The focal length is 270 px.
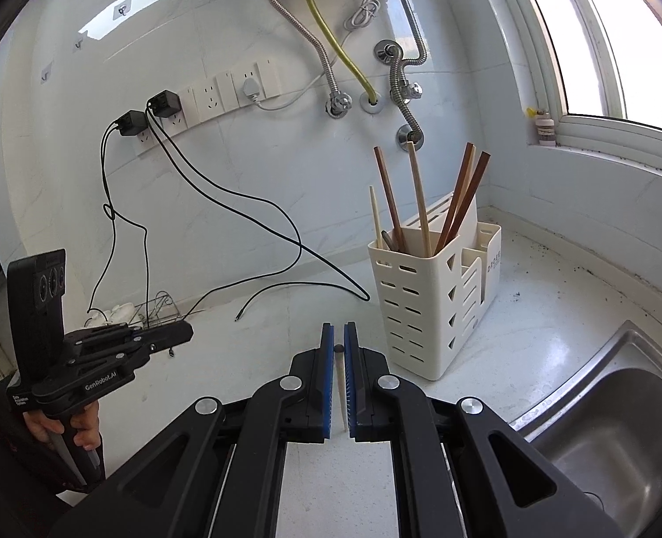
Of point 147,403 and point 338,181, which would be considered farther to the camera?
point 338,181

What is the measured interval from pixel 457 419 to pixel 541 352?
312 millimetres

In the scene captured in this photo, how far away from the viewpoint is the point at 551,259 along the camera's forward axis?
0.406 metres

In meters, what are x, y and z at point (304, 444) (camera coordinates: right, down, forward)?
(-0.031, 0.197, 0.255)

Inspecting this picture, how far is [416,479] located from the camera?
43mm

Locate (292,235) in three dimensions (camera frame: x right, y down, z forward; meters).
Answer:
(-0.084, -0.073, 0.584)

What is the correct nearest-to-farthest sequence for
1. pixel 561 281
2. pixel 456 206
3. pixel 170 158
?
pixel 456 206, pixel 561 281, pixel 170 158

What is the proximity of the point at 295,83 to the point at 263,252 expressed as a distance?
0.372 meters

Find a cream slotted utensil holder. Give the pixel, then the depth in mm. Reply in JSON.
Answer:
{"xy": [430, 304], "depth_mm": 234}

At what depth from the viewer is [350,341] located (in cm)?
10.6

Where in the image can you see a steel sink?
(619,427)

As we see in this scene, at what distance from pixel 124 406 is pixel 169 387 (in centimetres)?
11.9

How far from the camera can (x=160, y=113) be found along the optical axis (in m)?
0.367

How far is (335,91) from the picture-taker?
0.437m

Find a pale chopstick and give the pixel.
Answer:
(341, 383)

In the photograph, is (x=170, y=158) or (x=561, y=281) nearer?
(x=561, y=281)

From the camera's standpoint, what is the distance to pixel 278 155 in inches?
19.89

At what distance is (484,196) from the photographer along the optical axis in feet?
2.014

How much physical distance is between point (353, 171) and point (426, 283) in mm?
388

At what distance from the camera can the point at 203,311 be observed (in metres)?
0.599
